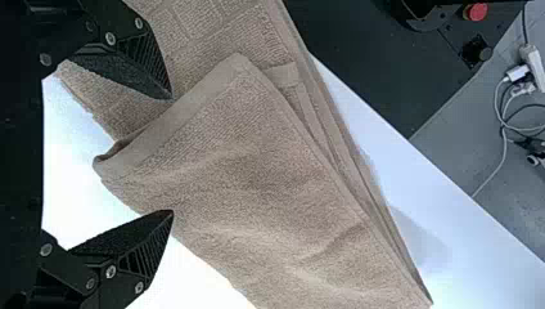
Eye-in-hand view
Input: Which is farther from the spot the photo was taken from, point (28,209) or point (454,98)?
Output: Point (454,98).
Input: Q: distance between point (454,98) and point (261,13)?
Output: About 1185 millimetres.
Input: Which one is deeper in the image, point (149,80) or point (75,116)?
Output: Point (75,116).
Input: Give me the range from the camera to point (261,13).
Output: About 200 millimetres.
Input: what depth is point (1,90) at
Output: About 93 millimetres.
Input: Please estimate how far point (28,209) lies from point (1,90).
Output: About 41 millimetres.
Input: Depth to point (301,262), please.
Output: About 282 millimetres.
